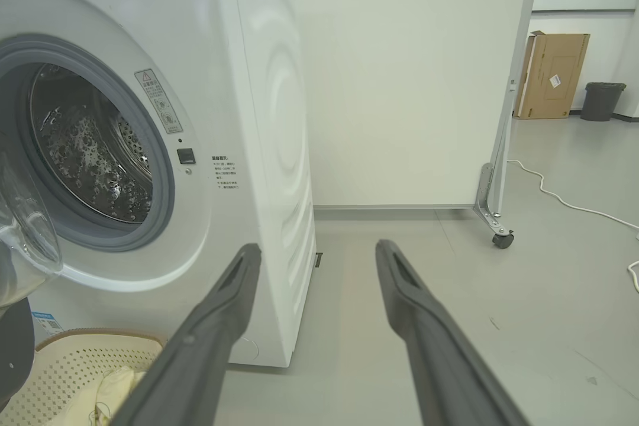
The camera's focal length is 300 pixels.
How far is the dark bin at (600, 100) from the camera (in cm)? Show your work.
Real size ≈ 24.3 cm
Endpoints: (585, 97), (615, 104)
Size in pixels = √((615 - 585)² + (104 - 97)²) = 31 px
Distance from the camera = focal length · real size / size in pixels = 300 · 24.3 / 31 = 235.2 cm
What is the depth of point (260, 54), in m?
0.396
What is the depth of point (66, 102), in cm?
53.6
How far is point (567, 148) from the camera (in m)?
1.776
